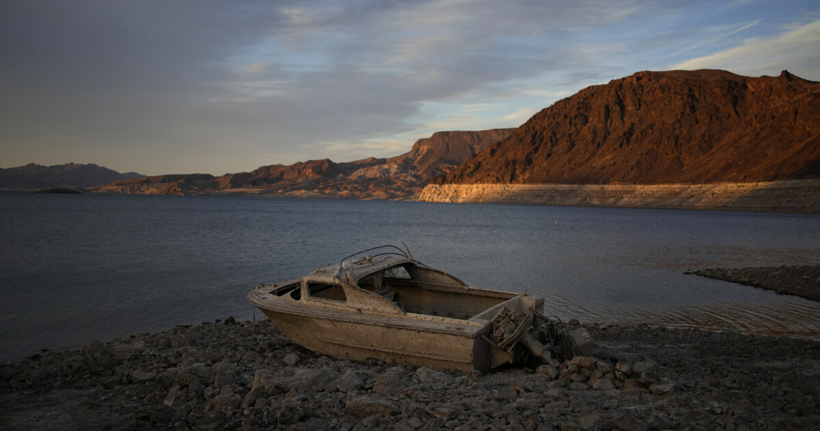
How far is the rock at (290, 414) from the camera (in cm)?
563.3
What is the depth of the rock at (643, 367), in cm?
693.8
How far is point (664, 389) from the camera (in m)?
6.059
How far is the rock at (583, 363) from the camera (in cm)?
684.4
